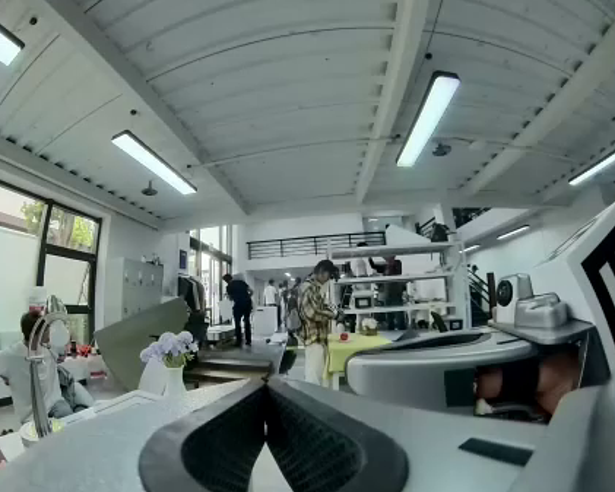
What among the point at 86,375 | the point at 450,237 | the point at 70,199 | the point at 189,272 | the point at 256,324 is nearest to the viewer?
the point at 86,375

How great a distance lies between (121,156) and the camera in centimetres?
193.3

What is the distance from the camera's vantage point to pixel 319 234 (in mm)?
6494

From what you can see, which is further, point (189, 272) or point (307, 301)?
point (189, 272)

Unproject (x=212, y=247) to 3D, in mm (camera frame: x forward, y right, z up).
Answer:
(5089, -2321, -5)

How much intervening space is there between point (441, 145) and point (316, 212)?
213.2 cm

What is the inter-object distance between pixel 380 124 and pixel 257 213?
2396 millimetres

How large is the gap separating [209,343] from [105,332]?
2225 millimetres

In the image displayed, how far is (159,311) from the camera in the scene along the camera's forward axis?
282.2 cm

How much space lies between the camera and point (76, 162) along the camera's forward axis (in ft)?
5.66

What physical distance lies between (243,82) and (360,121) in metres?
1.19

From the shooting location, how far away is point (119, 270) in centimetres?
235.8

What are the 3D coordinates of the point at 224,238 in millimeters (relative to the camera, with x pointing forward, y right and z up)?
(5531, -2176, 223)

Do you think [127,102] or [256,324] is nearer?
[127,102]

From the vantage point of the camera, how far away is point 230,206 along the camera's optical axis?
375.0cm

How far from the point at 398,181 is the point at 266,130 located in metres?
2.23

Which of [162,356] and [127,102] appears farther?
[127,102]

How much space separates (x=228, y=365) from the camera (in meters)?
2.89

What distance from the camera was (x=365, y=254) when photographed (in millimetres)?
3376

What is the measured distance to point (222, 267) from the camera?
556.7cm

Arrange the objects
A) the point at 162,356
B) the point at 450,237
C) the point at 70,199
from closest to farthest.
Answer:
the point at 162,356 → the point at 70,199 → the point at 450,237

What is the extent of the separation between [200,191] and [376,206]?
2797 millimetres

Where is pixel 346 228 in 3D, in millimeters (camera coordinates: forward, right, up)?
(6567, 1156, 517)
